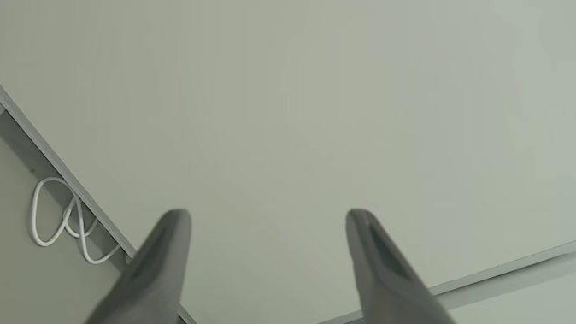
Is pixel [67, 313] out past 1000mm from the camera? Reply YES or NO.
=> NO.
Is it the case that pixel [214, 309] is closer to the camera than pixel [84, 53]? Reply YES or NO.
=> NO.
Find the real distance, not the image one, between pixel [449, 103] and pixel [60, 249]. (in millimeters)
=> 725
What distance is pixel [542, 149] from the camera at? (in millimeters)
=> 715
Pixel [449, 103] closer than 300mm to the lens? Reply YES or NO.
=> NO.
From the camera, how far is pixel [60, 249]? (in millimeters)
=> 741
